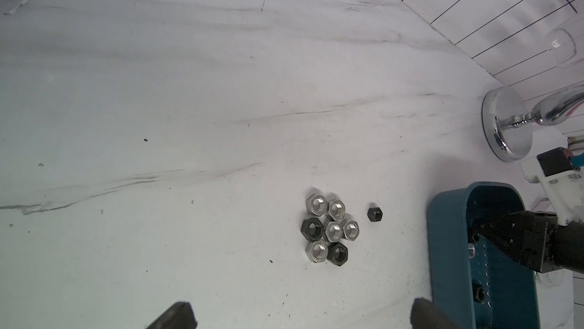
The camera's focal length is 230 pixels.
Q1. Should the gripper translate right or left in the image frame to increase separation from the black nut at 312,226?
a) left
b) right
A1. a) left

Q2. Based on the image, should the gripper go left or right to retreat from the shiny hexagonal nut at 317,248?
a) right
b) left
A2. b) left

